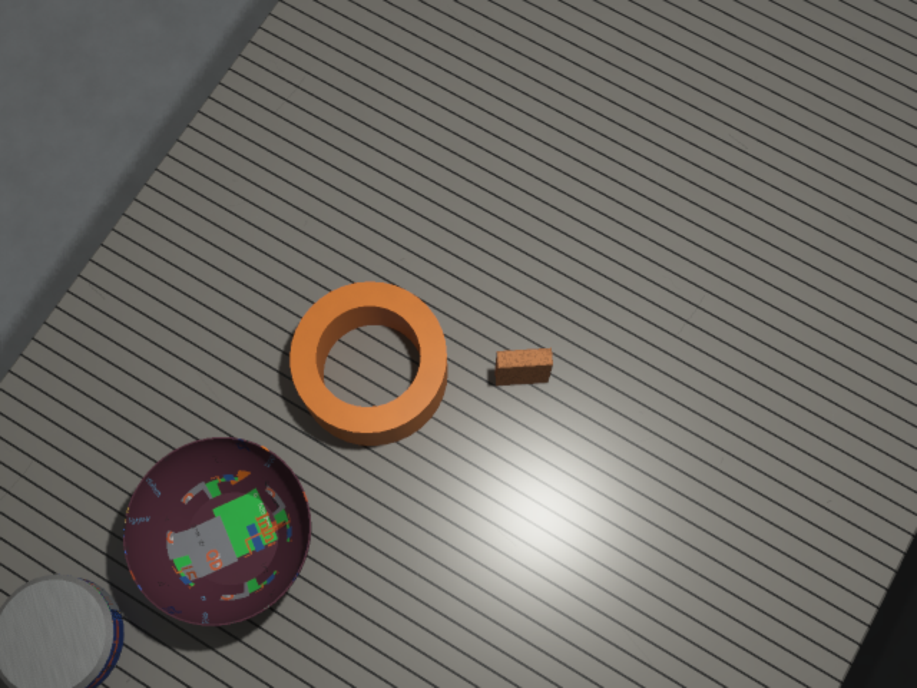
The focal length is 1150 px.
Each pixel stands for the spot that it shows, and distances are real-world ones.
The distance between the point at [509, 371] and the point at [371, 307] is 11.2 cm.
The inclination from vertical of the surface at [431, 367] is 90°.
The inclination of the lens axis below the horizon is 74°.
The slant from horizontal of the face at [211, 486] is 47°.
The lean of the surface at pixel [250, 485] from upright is 43°.
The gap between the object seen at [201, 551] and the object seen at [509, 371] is 16.1 cm.
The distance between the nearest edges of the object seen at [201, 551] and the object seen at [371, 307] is 4.0 cm.
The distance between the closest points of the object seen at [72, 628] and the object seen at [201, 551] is 3.4 cm.
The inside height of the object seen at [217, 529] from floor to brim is 5.4 cm.
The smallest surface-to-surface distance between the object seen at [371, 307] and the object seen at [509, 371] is 3.6 cm.
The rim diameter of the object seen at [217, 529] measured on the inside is 12.7 cm.
